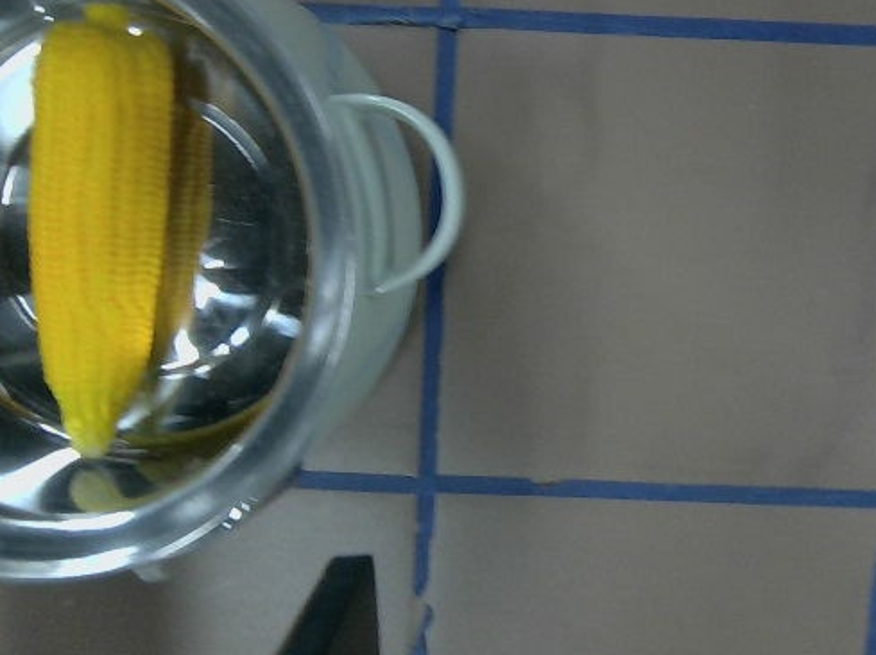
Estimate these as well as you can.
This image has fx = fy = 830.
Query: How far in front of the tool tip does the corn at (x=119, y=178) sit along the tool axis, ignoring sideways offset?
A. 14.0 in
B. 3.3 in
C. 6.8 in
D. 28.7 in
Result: C
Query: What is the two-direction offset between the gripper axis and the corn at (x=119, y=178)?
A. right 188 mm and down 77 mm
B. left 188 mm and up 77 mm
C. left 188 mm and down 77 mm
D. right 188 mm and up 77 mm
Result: B
